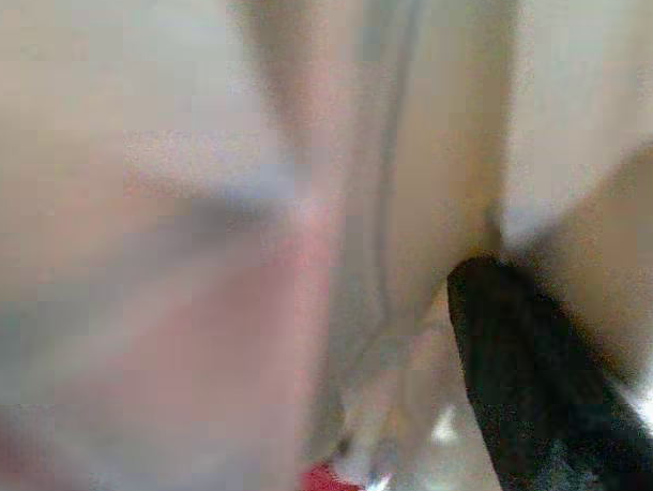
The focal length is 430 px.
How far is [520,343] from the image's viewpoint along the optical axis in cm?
7.0

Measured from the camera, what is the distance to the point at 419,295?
4.06 inches

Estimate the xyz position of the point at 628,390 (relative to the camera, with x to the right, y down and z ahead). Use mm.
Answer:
(44, 21, 63)

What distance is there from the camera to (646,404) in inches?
2.40

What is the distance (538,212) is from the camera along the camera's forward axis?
79 mm

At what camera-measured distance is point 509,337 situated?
72mm

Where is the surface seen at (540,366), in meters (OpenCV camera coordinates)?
(0.033, 0.019, 0.066)

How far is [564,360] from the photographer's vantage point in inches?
2.58

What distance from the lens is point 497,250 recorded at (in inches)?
3.55

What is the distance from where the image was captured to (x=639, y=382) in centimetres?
6.3

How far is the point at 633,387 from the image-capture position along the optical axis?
2.50 inches

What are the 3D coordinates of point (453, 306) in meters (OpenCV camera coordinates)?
(0.027, 0.013, 0.090)
